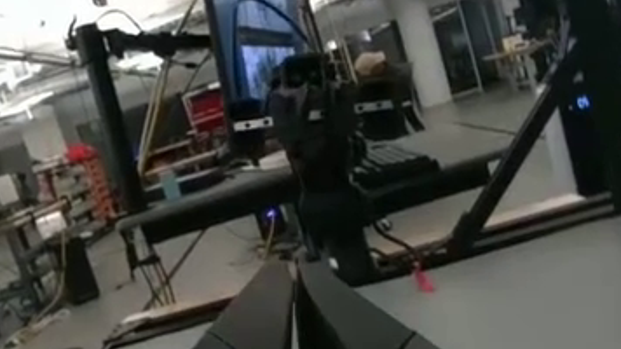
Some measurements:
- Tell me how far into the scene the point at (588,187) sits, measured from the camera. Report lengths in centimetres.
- I'd estimate 66 centimetres.
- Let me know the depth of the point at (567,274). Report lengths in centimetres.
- It's 50 centimetres away.
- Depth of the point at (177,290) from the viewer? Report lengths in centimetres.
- Around 72 centimetres.
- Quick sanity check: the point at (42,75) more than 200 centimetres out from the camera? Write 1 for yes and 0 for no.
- 1
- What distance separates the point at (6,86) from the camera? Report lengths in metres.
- About 4.21 metres.
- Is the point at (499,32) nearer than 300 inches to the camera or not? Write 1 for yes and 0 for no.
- 1
